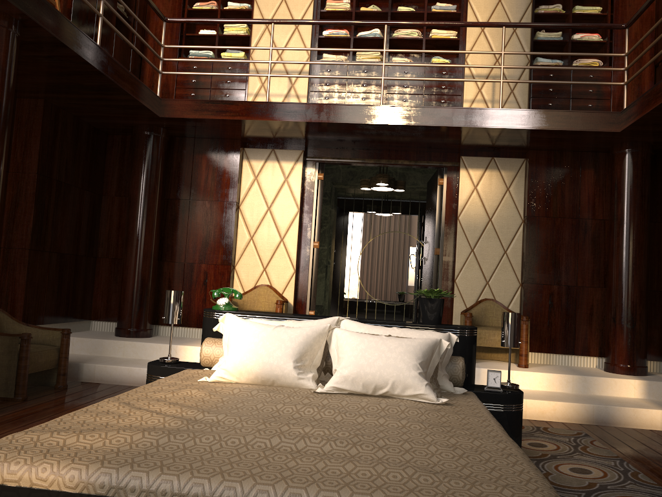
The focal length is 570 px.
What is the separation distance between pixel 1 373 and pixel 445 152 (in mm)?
4090

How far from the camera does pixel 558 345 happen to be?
5.09m

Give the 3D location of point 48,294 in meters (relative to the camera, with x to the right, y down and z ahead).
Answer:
(-2.38, 0.38, 4.83)

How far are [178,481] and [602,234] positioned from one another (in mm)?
4767

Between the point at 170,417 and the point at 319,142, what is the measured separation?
4.00 metres

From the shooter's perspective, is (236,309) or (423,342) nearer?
(423,342)

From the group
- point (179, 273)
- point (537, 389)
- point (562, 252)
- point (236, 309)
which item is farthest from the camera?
point (179, 273)

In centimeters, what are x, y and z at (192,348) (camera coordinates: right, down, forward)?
(-115, 83, 476)

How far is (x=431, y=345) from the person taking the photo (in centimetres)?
252

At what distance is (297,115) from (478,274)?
2.19 metres

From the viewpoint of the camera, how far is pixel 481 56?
5445 mm

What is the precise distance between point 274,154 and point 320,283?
203 cm

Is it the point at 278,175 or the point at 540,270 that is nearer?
the point at 540,270

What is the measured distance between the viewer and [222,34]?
587 cm

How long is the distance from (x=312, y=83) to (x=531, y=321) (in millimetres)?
3065

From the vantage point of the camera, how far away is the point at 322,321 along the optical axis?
298cm

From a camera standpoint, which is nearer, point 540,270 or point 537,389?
point 537,389

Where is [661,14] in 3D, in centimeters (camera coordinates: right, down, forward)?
(302, -214, 524)

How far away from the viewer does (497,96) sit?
5400mm

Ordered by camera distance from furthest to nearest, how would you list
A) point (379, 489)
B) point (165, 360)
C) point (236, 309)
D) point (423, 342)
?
point (236, 309) > point (165, 360) > point (423, 342) > point (379, 489)

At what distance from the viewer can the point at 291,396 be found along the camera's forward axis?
224 centimetres

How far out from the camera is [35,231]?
4.60m

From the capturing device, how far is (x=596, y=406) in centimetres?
397
